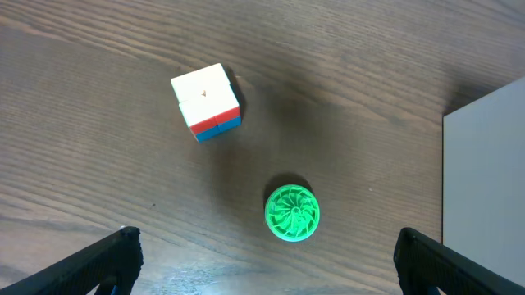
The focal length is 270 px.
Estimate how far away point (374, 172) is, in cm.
29.1
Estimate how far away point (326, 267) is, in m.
0.261
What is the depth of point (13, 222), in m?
0.243
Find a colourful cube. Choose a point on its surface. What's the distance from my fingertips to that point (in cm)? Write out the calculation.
Where the fingertips would meet: at (262, 242), depth ≈ 9.5 cm
Colourful cube: at (208, 103), depth ≈ 23.7 cm
Ahead = object depth − fingertip depth = 23.7 − 9.5 = 14.2 cm
Right of the fingertips ≈ -4.9 cm
Down from the fingertips ≈ -7.3 cm
Total distance = √(ahead² + right² + down²) = √(14.2² + (-4.9)² + (-7.3)²) = 16.7 cm
